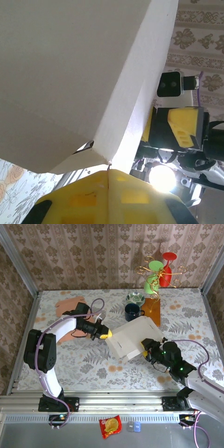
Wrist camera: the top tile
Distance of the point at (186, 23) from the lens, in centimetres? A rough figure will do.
60 centimetres
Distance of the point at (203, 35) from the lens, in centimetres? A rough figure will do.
60 centimetres
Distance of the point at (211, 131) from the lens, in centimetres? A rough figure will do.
32 centimetres
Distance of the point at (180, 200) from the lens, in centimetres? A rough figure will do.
6 centimetres
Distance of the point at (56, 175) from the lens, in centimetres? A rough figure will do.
34 centimetres
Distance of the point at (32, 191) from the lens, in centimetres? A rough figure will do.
28 centimetres
